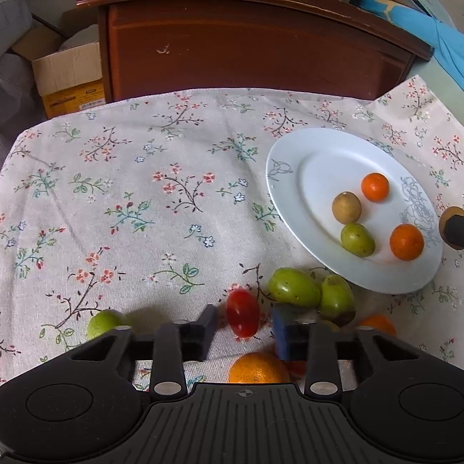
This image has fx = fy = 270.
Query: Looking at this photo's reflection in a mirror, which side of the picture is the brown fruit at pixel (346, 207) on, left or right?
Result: Left
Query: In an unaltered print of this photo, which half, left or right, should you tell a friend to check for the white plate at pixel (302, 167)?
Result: Right
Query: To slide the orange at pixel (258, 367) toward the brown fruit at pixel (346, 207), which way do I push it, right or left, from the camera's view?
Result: Right
